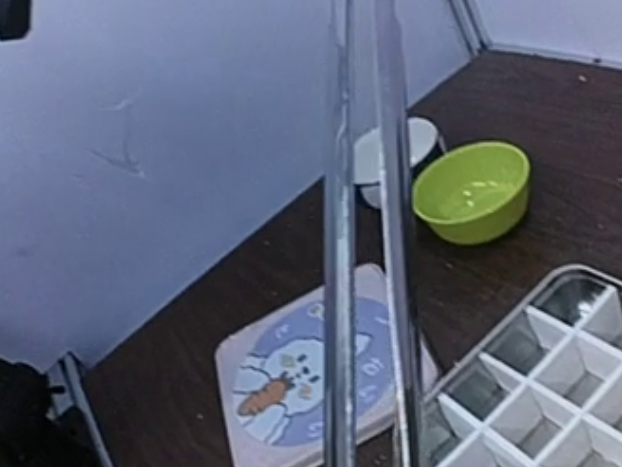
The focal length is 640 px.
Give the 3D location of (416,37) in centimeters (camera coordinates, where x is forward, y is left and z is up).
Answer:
(89.4, -15.0, 28.4)

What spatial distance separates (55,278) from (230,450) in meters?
0.35

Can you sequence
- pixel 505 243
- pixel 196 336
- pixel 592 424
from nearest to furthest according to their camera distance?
pixel 592 424, pixel 505 243, pixel 196 336

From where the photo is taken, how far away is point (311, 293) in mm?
625

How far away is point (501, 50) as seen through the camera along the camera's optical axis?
0.85 meters

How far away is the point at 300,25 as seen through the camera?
0.81 m

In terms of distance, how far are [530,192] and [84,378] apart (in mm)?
539

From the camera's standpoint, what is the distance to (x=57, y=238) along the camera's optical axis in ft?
2.40

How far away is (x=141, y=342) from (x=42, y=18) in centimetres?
38.3

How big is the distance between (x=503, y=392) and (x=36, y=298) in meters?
0.57

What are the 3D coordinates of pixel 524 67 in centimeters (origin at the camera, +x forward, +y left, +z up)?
(78.6, -27.5, 21.7)

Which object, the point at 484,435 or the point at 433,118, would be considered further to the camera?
the point at 433,118

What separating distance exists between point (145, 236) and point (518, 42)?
58.1cm

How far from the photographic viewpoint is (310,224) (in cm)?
73.9

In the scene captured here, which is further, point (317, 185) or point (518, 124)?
point (317, 185)

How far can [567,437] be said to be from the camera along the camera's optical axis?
337 millimetres

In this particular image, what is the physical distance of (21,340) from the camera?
0.74 meters

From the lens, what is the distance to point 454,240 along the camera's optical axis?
56.3 centimetres

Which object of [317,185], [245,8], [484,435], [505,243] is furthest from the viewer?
[317,185]

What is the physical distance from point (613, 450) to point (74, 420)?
0.55 m

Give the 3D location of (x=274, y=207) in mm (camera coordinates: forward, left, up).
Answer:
(863, 49, 34)

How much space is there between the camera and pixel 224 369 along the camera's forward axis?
1.965 ft

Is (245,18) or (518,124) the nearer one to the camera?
(518,124)
